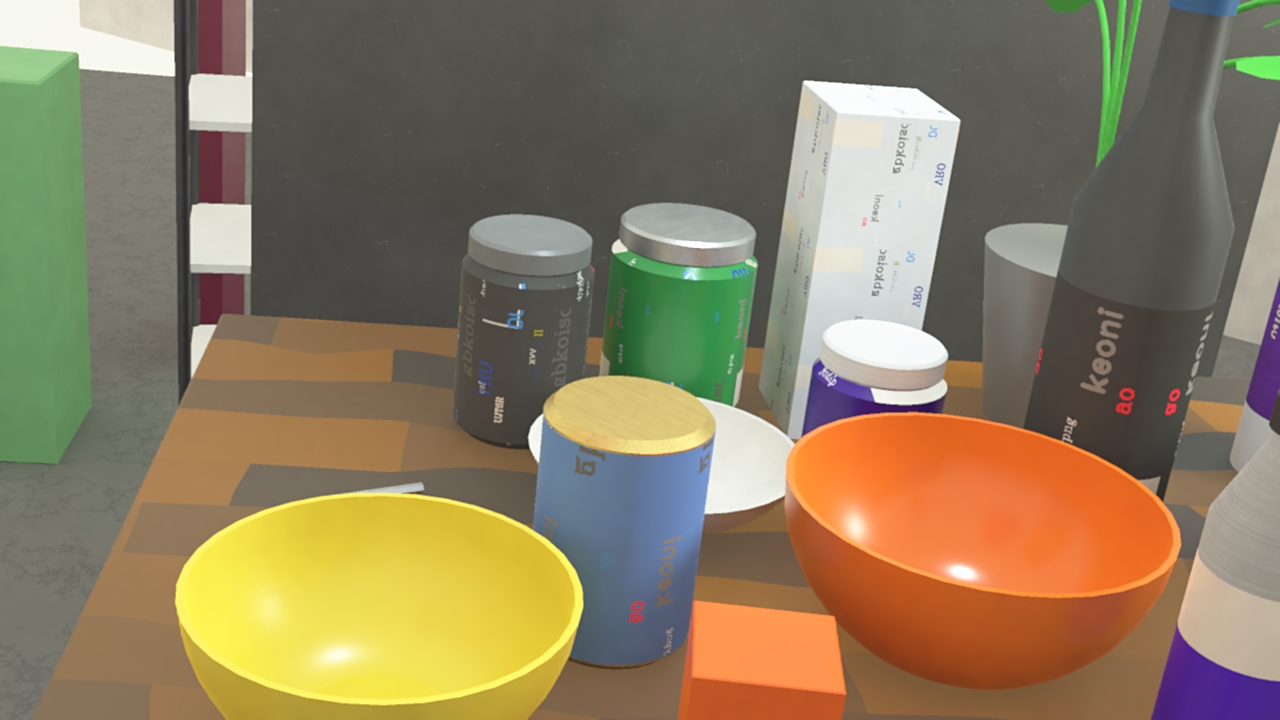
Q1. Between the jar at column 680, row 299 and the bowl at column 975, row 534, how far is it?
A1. 0.21 metres

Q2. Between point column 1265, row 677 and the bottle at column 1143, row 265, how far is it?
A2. 0.21 metres

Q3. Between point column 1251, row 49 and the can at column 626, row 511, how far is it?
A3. 0.80 metres

